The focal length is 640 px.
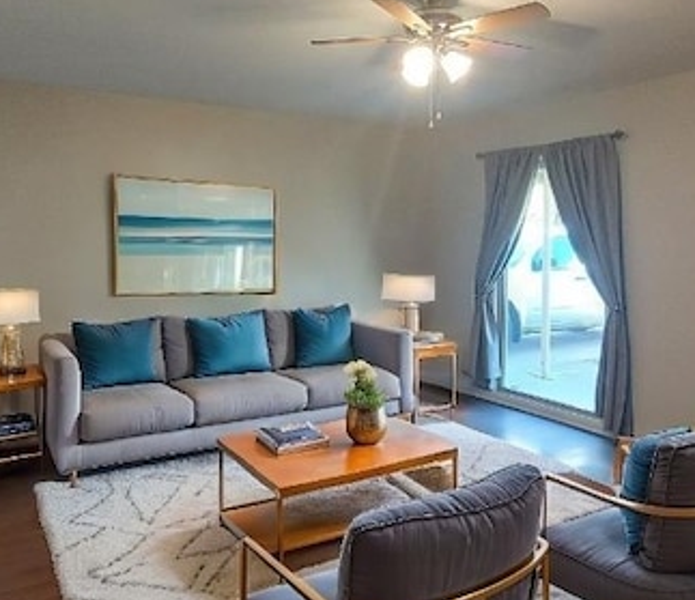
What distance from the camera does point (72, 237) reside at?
14.5ft

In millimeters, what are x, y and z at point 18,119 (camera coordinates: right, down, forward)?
(-2196, -1215, 4170)

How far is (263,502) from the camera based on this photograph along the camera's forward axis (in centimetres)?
330

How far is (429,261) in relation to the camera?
604 cm

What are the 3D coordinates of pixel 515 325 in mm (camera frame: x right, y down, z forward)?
(1411, 195, 5503)

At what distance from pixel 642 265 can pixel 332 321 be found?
7.13ft

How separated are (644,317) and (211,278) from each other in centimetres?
309

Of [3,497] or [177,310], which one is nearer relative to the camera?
[3,497]

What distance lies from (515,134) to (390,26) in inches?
90.0

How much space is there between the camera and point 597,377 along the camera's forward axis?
4.57m

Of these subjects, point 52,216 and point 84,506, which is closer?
point 84,506

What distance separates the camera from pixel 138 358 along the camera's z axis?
13.6 feet

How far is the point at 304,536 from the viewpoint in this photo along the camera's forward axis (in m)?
2.87

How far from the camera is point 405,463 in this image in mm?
2993

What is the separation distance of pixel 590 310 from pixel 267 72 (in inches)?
116

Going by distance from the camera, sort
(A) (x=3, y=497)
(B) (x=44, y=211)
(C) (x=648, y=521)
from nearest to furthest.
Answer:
(C) (x=648, y=521), (A) (x=3, y=497), (B) (x=44, y=211)

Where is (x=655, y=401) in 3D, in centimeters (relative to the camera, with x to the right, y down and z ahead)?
(198, 63, 427)

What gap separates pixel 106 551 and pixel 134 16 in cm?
241

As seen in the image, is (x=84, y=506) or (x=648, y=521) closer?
(x=648, y=521)

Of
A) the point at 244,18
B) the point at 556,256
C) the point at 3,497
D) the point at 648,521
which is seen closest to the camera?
the point at 648,521

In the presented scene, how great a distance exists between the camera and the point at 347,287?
18.7 ft

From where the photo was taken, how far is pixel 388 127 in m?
5.73

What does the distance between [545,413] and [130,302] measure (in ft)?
10.6
